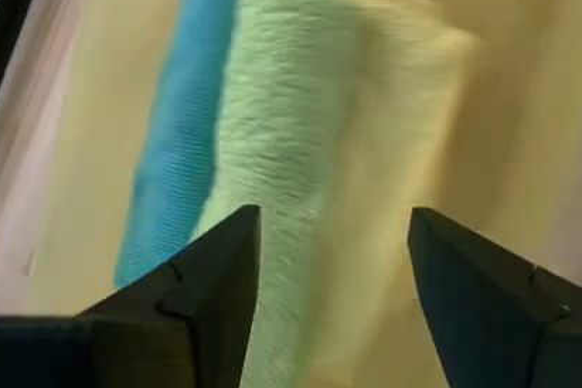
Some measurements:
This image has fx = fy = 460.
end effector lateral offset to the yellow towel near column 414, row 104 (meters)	right: 0.029
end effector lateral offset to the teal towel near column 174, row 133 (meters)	left: 0.062
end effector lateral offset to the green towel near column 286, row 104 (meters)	left: 0.016
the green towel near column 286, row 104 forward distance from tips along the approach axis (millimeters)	58
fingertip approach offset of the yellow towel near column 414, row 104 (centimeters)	6.2
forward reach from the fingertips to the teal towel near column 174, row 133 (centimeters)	7.9
